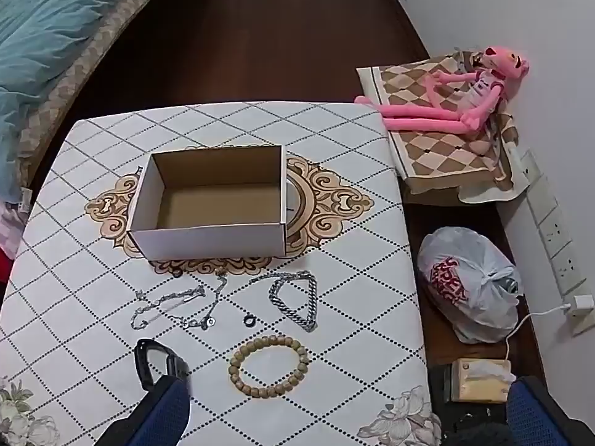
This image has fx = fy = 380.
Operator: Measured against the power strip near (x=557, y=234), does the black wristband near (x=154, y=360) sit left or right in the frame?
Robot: left
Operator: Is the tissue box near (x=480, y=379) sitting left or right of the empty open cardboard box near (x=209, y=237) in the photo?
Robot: right
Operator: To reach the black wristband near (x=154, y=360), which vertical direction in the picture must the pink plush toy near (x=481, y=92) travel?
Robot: down
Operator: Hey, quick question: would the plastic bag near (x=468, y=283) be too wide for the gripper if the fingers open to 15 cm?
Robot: yes
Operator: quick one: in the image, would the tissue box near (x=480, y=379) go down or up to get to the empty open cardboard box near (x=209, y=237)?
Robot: up
